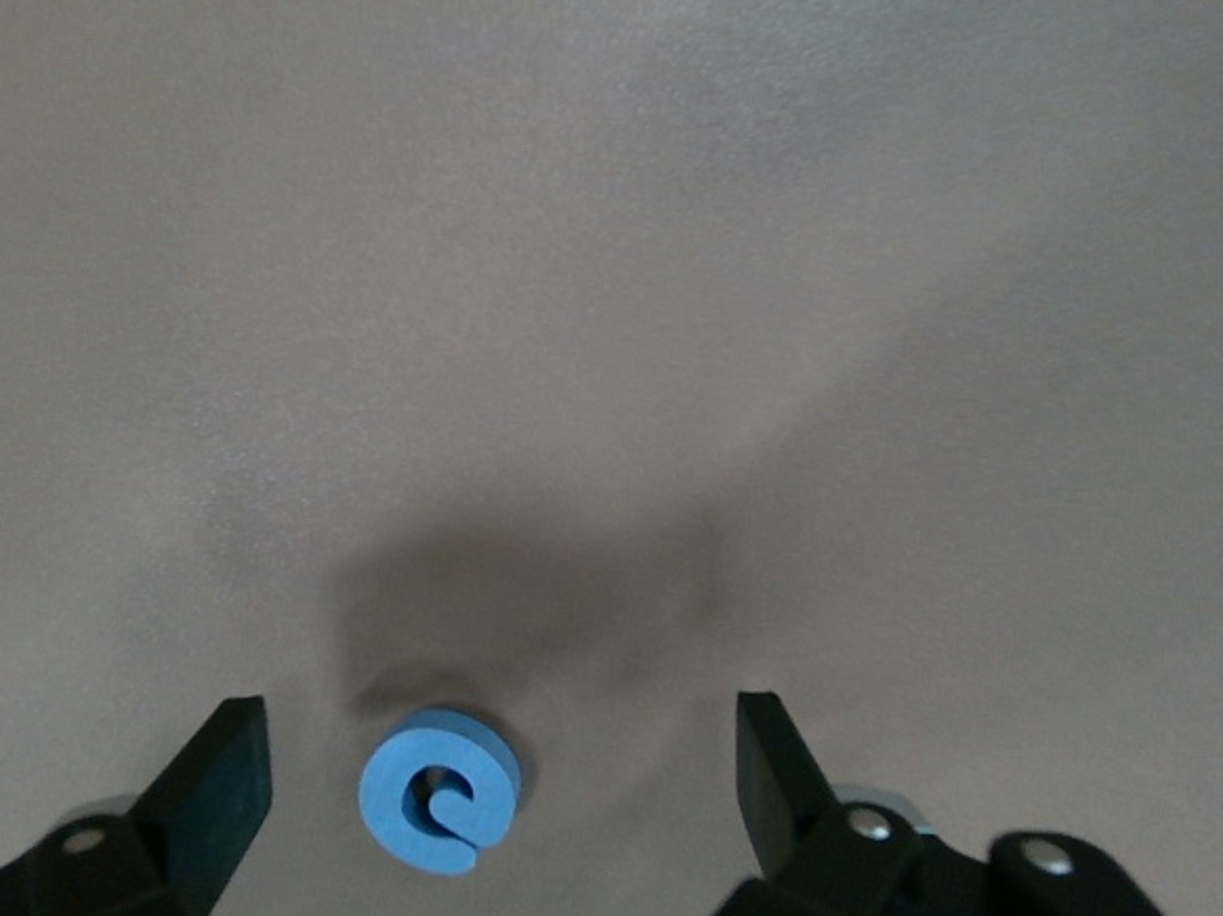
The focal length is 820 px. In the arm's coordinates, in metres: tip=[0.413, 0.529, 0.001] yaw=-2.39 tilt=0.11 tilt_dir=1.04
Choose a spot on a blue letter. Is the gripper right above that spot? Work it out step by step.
Blue letter: pixel (440, 790)
Spot straight below the gripper: (507, 694)
Offset right in the picture: about -0.013 m
Offset up in the picture: about -0.015 m
Picture right, in the arm's axes = (cos(yaw), sin(yaw)) = (cos(-2.39), sin(-2.39)) = (-0.731, -0.683)
Picture up, in the arm's axes = (-sin(yaw), cos(yaw)) = (0.683, -0.731)
Move = offset right * picture right + offset up * picture up = -0.013 * (-0.731, -0.683) + (-0.015) * (0.683, -0.731) = (-0.001, 0.020) m
Target = tip + move = (0.413, 0.529) + (-0.001, 0.020) = (0.412, 0.549) m
Length of the move = sqrt((-0.001)^2 + 0.020^2) = 0.02002 m
Lined up (within 0.02 m)? 0.02002 >= 0.02, so no
